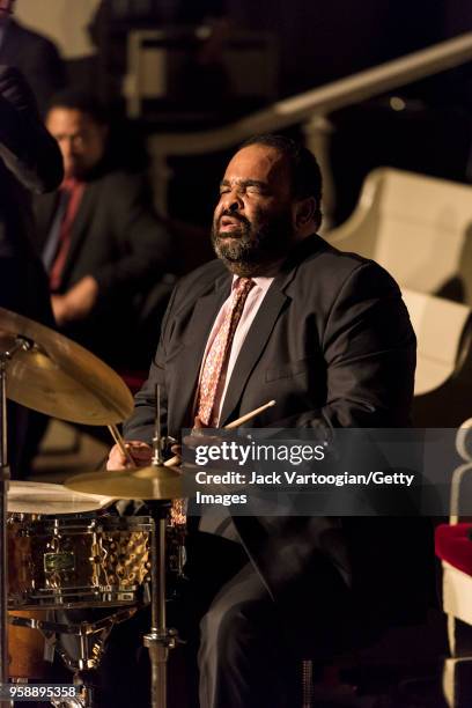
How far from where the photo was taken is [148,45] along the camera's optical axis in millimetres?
15781

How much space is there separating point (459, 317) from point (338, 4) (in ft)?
24.0

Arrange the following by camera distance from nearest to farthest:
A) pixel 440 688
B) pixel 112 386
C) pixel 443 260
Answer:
pixel 112 386 → pixel 440 688 → pixel 443 260

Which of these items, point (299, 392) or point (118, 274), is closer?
point (299, 392)

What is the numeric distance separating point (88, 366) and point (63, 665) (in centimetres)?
133

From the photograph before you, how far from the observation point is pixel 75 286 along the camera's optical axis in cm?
1258

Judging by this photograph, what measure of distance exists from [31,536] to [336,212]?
9.27 metres

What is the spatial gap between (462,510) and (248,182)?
113cm

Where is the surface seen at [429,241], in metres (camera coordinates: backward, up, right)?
(-11.91, 0.41, 0.70)

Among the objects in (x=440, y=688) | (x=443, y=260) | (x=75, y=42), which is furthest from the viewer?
(x=75, y=42)

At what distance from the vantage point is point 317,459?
25.0 feet

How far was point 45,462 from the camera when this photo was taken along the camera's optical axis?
13406 millimetres

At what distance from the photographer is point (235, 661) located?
23.5 ft

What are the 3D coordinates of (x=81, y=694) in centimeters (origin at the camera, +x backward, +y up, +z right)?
(-738, -76, -35)

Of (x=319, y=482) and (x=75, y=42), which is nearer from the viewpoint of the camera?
(x=319, y=482)

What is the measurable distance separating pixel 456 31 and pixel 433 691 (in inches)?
247

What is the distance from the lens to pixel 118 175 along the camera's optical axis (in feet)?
41.4

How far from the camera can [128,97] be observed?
15.8m

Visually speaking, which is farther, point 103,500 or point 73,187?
point 73,187

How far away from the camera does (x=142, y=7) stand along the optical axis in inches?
617

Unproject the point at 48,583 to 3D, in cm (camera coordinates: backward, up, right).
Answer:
(-732, -51, -42)

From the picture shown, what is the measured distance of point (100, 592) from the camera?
24.1 feet

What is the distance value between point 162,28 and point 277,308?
8022mm
